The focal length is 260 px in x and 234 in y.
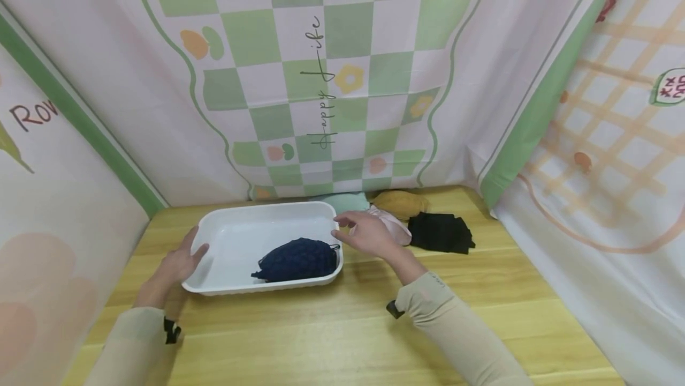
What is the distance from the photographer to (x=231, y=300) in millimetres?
581

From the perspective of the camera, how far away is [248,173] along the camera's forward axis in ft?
2.31

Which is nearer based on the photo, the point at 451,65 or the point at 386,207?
the point at 451,65

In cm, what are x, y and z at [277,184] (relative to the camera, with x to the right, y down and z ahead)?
(-14.9, -2.8, 72.5)

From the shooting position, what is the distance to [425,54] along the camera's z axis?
492mm

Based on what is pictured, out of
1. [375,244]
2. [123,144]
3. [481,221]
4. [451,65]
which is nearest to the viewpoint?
[375,244]

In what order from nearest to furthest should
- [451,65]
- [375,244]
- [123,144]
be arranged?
[375,244] → [451,65] → [123,144]

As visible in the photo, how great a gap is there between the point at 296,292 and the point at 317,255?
0.13 m

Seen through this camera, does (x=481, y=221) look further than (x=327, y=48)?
Yes

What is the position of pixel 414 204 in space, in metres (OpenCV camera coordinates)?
(0.238, 0.037, 0.719)

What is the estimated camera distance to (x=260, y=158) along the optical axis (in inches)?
25.34

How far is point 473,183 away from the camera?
801 mm

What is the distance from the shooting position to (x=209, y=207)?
845 millimetres

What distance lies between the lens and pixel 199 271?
60.8 cm

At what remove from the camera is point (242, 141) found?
607 millimetres

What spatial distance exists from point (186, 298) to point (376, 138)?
0.60 metres

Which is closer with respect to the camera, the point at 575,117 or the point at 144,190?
the point at 575,117

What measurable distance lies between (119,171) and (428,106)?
0.79 meters

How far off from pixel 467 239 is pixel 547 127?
33.3cm

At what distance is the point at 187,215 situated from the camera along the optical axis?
2.607 feet

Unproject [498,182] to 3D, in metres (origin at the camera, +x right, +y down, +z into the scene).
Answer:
(0.432, -0.031, 0.653)

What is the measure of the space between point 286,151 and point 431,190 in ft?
1.60

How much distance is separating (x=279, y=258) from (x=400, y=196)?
390 millimetres
